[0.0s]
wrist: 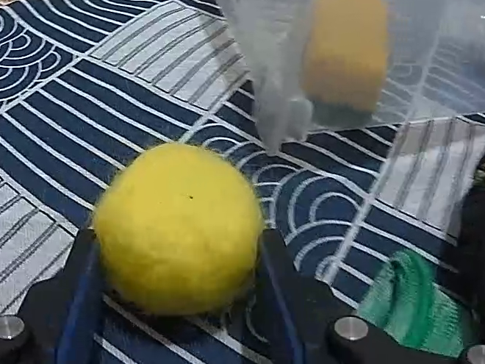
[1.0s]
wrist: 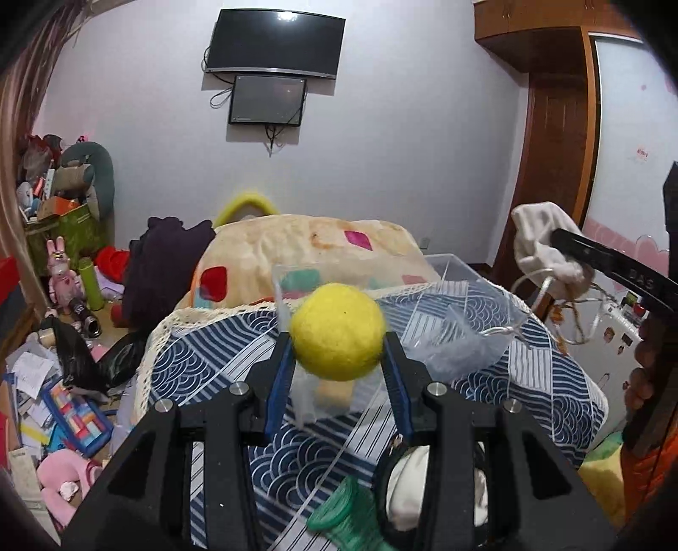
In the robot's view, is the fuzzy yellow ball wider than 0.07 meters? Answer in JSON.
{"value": false}

